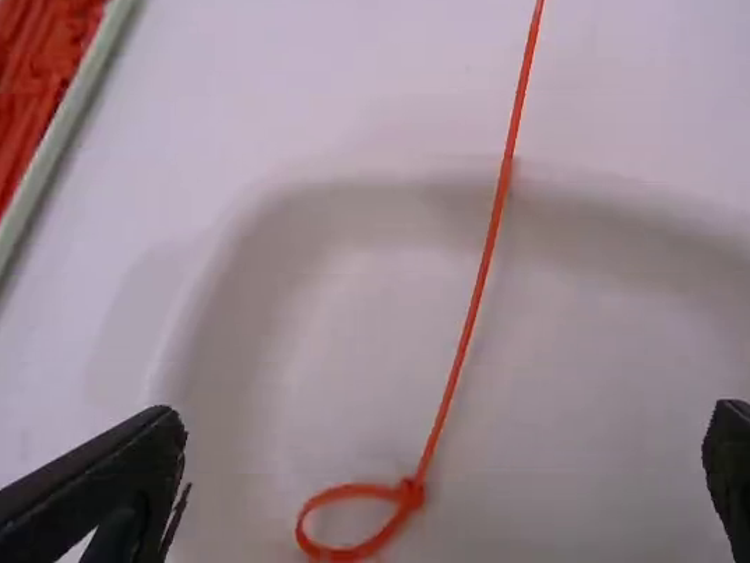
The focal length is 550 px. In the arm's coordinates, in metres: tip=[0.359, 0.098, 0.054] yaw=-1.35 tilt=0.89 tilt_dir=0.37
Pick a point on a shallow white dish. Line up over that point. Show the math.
Shallow white dish: pixel (232, 243)
Spot straight below the gripper: (499, 456)
Error right in the image ≈ -0.081 m
Error up in the image ≈ 0.064 m
Image right, in the arm's axes = (cos(yaw), sin(yaw)) = (cos(-1.35), sin(-1.35)) = (0.219, -0.976)
Image up, in the arm's axes = (-sin(yaw), cos(yaw)) = (0.976, 0.219)
Move = error right × image right + error up × image up = -0.081 × (0.219, -0.976) + 0.064 × (0.976, 0.219) = (0.045, 0.093) m
Target = tip + move = (0.359, 0.098) + (0.045, 0.093) = (0.404, 0.191) m
Distance to move = √(0.045² + 0.093²) = 0.103 m
Lined up before the move (within 0.02 m)? 0.103 ≥ 0.02, so no
